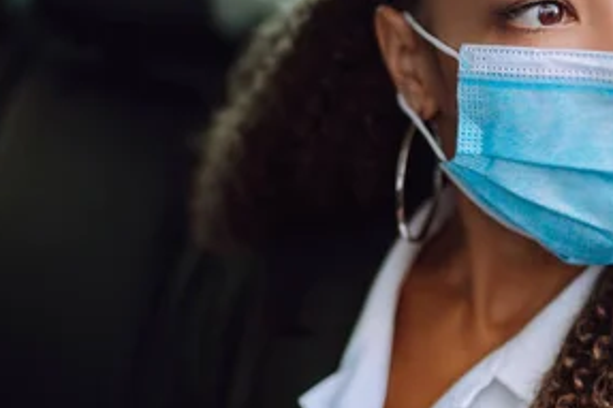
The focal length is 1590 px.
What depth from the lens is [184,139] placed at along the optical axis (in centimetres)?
186

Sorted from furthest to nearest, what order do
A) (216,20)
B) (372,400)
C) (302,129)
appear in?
(216,20)
(302,129)
(372,400)

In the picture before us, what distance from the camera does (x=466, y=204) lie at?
48.5 inches

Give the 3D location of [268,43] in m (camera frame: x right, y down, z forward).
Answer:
(-0.04, -0.16, 1.61)

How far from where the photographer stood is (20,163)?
6.60 ft

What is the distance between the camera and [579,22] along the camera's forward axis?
101cm

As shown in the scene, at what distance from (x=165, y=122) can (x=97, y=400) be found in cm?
34

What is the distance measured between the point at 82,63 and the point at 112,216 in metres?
0.23

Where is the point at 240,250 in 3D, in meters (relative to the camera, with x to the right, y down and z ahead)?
(-0.07, 0.05, 1.63)

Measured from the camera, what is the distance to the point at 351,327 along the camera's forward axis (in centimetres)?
141

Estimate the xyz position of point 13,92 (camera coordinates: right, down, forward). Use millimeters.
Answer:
(-382, -145, 2068)

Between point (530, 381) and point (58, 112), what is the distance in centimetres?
101

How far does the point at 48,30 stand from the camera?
6.71 ft

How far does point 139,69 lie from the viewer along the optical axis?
194 centimetres

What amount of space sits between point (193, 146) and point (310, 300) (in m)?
0.41

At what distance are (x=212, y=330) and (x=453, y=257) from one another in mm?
417

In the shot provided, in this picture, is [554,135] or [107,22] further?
[107,22]

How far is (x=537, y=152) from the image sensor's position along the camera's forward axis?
106 centimetres

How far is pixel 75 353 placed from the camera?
1849 millimetres

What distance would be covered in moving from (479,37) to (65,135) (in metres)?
0.99

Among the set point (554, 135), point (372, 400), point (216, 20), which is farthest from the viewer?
point (216, 20)

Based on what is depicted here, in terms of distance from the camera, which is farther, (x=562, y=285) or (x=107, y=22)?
(x=107, y=22)
